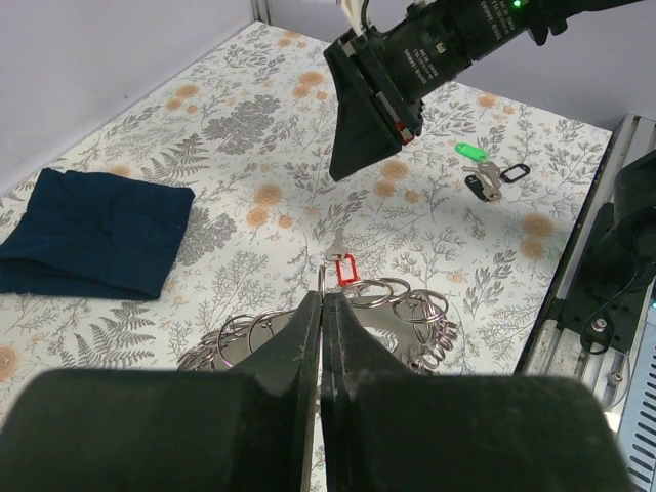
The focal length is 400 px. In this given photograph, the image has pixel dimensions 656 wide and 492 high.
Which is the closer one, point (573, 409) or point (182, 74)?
point (573, 409)

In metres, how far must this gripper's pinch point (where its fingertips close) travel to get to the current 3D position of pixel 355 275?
0.326

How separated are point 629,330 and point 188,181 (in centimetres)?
57.5

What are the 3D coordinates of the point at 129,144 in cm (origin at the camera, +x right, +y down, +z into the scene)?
(-31.9, -17.0, 62.7)

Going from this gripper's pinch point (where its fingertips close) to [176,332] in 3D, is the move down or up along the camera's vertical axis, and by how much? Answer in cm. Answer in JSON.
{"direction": "down", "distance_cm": 7.2}

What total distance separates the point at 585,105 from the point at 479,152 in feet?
0.761

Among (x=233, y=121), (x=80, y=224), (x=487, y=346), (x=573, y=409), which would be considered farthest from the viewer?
(x=233, y=121)

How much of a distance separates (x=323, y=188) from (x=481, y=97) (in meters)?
0.325

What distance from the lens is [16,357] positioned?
1.418 ft

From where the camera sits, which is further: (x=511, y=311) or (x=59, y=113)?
(x=59, y=113)

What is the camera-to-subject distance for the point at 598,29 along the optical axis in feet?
1.869

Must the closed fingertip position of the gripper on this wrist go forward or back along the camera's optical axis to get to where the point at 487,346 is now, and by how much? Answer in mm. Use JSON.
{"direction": "forward", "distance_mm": 269}

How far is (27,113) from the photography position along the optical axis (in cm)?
57.6

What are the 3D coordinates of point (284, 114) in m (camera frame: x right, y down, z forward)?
(-0.076, -0.225, 0.653)

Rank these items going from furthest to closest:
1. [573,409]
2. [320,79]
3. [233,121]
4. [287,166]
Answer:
[320,79], [233,121], [287,166], [573,409]

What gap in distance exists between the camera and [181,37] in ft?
2.416

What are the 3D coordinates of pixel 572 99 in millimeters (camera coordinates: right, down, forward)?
(401, -251, 653)

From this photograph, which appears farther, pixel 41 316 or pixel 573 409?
pixel 41 316

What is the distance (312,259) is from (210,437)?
0.459 m

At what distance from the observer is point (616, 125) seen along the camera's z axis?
642mm

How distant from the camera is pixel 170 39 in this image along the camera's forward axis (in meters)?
0.720

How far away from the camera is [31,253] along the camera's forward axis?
466mm

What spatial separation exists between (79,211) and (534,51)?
0.713 meters

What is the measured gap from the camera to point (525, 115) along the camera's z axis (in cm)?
62.8

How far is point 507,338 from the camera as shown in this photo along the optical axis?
1.386ft

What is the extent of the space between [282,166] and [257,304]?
0.224 m

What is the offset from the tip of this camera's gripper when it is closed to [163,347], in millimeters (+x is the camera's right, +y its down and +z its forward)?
(-178, 87, 283)
